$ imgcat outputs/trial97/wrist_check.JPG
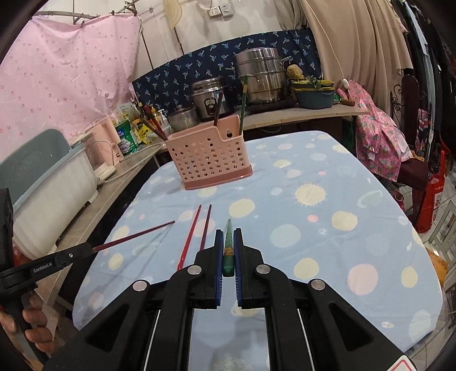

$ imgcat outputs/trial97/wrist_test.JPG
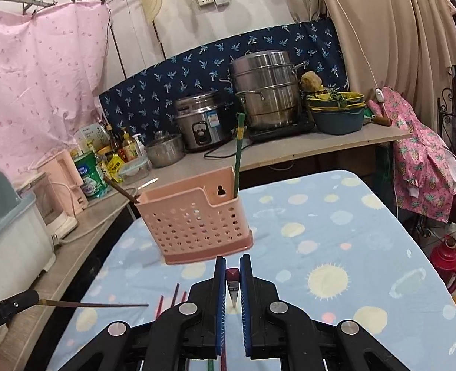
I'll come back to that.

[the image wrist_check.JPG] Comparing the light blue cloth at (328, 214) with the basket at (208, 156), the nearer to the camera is the light blue cloth.
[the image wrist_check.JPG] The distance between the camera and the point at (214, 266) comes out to 7.9 cm.
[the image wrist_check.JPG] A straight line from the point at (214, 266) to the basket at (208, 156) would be 35.3 cm long.
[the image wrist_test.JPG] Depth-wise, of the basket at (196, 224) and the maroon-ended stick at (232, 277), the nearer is the maroon-ended stick.
